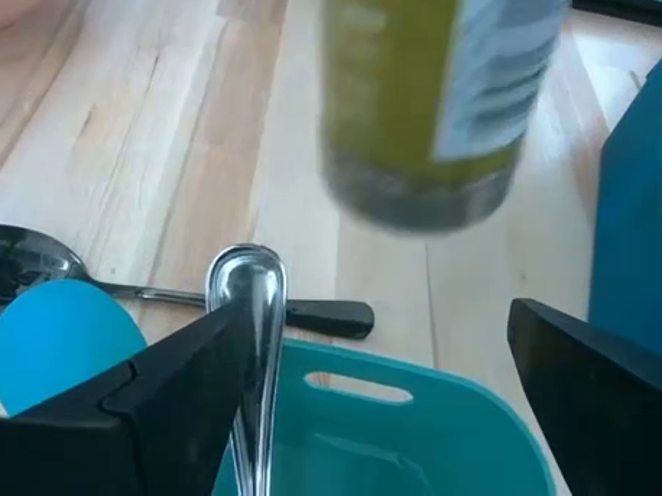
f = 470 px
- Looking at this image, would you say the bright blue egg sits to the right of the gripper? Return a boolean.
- false
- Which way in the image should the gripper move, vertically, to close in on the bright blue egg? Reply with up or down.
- down
